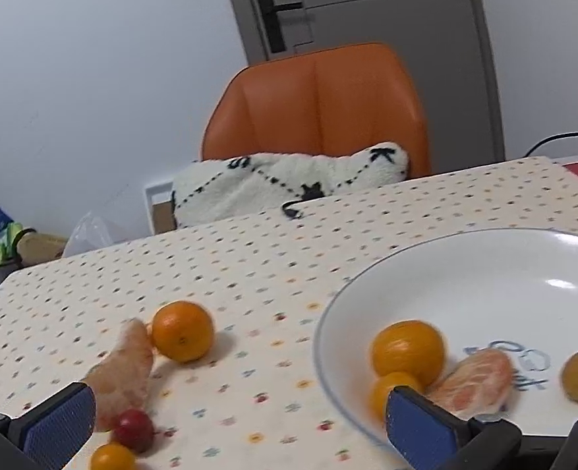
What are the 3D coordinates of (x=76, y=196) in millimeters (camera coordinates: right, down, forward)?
(-841, -165, 1834)

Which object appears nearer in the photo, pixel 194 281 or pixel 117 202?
pixel 194 281

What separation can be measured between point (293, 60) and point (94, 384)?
0.928m

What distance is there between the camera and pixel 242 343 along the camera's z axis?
335 millimetres

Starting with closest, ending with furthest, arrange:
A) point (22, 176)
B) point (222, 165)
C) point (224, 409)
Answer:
point (224, 409) < point (222, 165) < point (22, 176)

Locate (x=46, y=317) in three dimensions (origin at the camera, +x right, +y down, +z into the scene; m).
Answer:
(-0.240, 0.080, 0.443)

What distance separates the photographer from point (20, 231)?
69.13 inches

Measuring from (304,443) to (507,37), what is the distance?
1.647 meters

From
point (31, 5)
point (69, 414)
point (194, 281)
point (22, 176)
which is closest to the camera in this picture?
point (69, 414)

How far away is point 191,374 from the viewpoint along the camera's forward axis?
0.310 meters

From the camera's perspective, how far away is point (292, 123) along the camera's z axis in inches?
40.23

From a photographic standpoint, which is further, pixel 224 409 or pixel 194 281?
pixel 194 281

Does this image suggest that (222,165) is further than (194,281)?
Yes

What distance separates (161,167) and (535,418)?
5.730 feet

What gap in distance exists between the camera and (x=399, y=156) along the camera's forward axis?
2.800 feet

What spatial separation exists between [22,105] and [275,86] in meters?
1.223

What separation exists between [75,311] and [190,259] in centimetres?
12.9

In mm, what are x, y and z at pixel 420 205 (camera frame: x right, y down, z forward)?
(136, -31, 495)

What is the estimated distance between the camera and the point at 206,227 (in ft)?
1.899

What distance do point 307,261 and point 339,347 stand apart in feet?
0.601

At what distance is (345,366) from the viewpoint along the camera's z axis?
245 millimetres

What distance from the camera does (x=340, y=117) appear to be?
982 millimetres

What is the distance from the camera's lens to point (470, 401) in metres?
0.199
